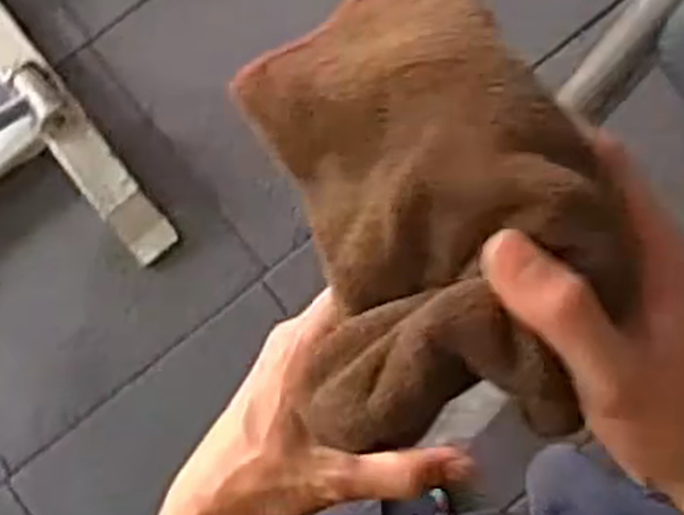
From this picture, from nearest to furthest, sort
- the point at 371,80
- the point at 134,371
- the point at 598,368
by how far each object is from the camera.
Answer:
the point at 598,368 → the point at 371,80 → the point at 134,371

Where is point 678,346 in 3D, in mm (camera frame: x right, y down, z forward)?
(113, 30, 330)

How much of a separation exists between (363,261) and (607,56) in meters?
0.67

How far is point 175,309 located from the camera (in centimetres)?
147.4

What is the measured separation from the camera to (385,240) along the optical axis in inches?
13.91

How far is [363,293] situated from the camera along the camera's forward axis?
0.37 meters

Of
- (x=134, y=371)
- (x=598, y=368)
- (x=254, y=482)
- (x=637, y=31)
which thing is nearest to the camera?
(x=598, y=368)

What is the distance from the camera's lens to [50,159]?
1.53 metres

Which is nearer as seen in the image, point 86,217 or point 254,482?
point 254,482

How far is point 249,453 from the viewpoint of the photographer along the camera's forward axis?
1.399 feet

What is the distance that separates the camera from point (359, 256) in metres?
0.36

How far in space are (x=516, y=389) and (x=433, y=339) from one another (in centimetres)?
3.1

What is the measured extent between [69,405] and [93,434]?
0.06m

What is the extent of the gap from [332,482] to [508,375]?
0.14 meters

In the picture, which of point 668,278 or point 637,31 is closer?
point 668,278

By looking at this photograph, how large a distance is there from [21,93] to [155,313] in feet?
1.28

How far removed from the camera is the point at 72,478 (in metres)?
1.43

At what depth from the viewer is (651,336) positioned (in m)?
0.33

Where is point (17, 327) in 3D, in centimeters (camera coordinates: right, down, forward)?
(-49.6, 10.7, 148.8)

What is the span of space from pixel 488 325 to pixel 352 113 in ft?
0.32

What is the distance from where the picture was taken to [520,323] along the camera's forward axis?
0.32 metres

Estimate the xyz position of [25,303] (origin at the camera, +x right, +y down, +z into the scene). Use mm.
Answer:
(-486, 71, 1494)
